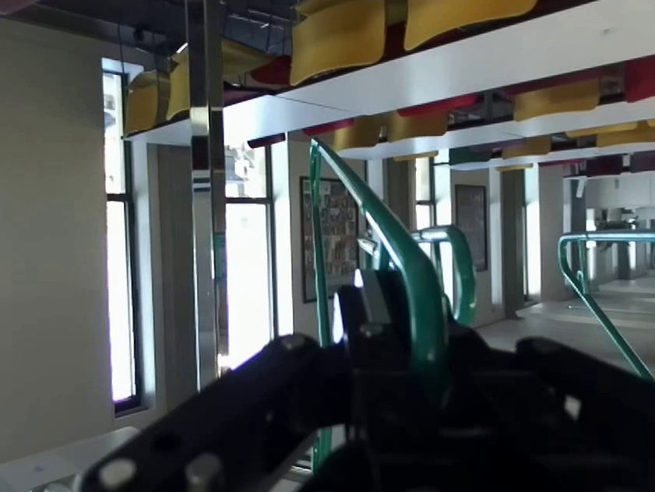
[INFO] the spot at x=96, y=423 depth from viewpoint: 3.63 metres.
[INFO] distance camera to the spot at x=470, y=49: 2.02 metres.
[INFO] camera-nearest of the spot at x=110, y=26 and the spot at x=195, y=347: The spot at x=110, y=26.
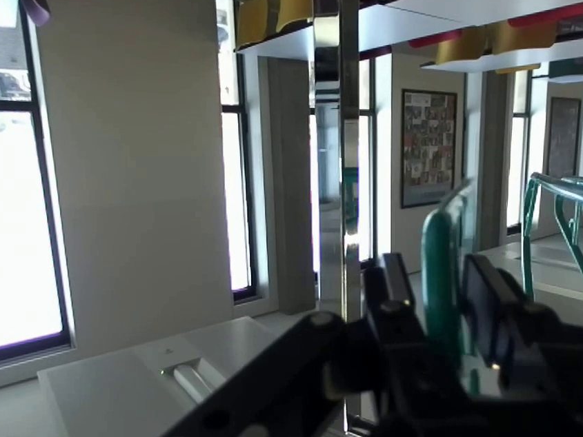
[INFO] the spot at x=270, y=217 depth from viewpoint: 4.01 metres.
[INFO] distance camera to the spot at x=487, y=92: 5.24 metres.
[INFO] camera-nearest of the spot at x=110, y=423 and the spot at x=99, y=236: The spot at x=110, y=423.
